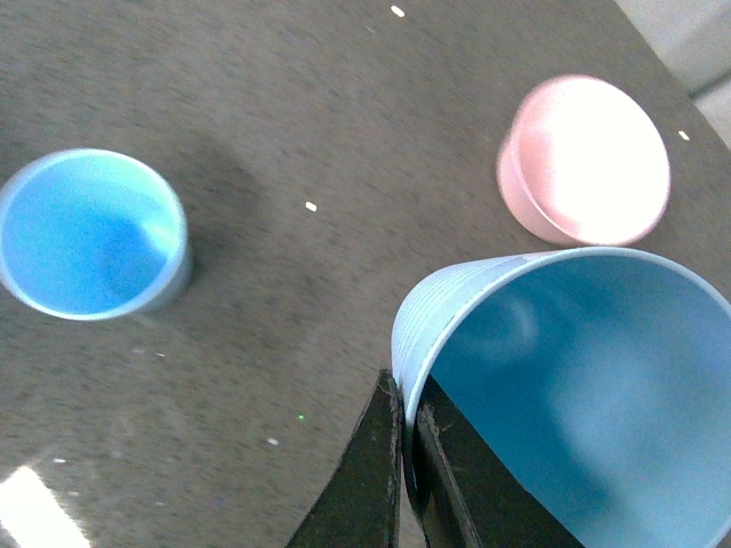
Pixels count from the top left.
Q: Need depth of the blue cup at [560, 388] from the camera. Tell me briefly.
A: Around 6.0 inches.
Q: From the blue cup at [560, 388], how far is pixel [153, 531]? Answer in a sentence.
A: I get 9.2 inches.
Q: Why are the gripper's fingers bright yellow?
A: They aren't yellow; they're black.
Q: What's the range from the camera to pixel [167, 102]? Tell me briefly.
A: Depth: 11.4 inches.
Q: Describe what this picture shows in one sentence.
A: A gripper with dark fingers is at the rim of a blue cup, with a lighter blue cup and a pink cup standing nearby on a dark, speckled surface.
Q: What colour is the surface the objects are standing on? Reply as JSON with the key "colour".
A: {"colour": "dark grey-brown"}
